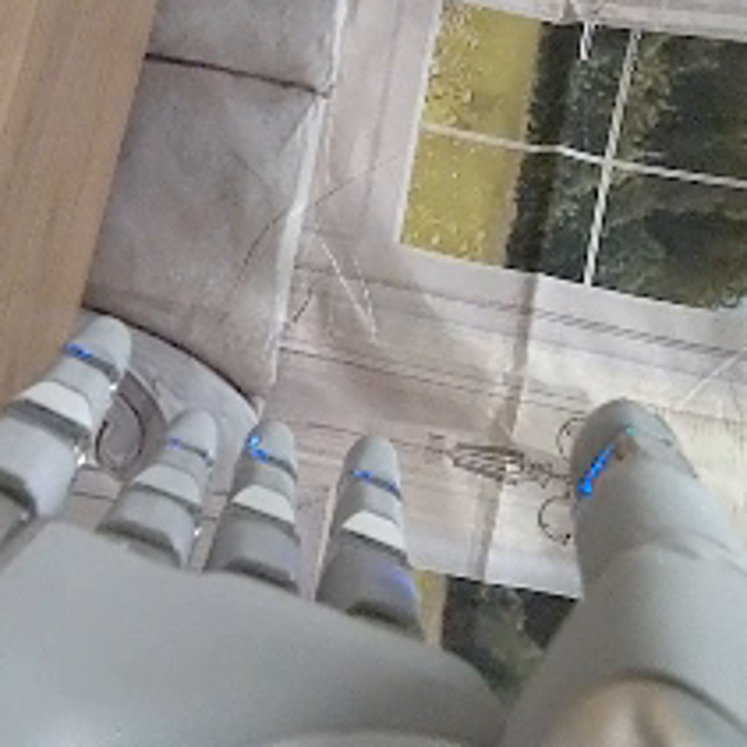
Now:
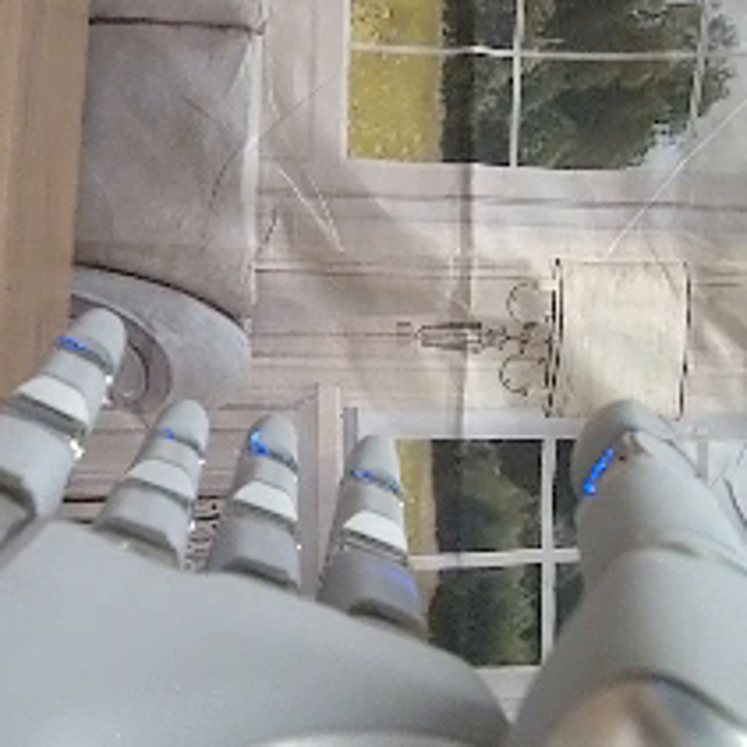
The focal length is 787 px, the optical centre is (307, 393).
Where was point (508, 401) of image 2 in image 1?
[543, 548]
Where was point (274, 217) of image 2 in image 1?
[309, 295]
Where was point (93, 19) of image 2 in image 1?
[150, 55]
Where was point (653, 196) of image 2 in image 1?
[746, 345]
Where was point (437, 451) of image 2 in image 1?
[452, 589]
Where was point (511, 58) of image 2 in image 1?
[600, 166]
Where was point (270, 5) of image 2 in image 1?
[341, 69]
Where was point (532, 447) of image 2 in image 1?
[565, 606]
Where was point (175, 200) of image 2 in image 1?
[204, 257]
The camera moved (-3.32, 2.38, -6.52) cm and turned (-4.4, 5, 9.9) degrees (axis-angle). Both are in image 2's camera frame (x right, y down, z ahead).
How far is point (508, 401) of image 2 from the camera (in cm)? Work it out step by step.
Match in image 1: (543, 548)
Lens distortion: small, but non-square pixels can throw off triangulation
Estimated depth ≈ 60.5 cm
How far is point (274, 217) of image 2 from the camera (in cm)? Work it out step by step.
Match in image 1: (309, 295)
Lens distortion: small, but non-square pixels can throw off triangulation
Estimated depth ≈ 57.2 cm
